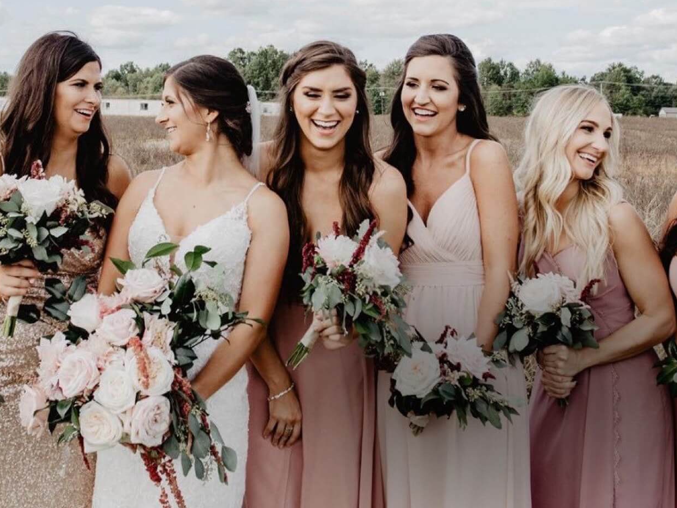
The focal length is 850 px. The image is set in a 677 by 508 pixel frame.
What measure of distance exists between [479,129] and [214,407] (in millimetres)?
2133

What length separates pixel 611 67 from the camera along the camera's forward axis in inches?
892

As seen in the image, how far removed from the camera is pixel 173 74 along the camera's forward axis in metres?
3.66

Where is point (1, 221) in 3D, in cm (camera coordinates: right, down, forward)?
(-127, -13, 306)

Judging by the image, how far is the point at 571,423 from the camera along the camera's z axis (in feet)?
15.2

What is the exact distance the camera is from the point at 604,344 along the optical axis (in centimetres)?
451

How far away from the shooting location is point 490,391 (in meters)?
3.94

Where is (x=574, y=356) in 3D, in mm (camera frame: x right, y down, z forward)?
(1139, 509, 4529)

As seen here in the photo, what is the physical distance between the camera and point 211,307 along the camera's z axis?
287cm

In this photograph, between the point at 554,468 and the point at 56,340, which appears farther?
the point at 554,468

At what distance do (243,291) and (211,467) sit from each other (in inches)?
31.5

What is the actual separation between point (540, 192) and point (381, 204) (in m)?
0.97

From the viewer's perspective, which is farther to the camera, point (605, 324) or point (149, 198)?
point (605, 324)

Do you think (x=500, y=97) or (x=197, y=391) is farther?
(x=500, y=97)

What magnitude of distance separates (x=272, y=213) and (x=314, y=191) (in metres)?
0.56

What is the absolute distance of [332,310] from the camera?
3.44 metres

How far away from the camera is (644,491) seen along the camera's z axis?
14.8 ft

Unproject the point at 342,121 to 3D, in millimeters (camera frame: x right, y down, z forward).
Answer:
(10, -615, 4032)

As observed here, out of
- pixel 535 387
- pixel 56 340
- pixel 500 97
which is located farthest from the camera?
pixel 500 97

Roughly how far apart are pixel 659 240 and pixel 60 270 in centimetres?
318

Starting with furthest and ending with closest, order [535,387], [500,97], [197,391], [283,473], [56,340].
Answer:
[500,97] → [535,387] → [283,473] → [197,391] → [56,340]

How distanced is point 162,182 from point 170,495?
138cm

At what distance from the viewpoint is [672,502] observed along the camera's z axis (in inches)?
182
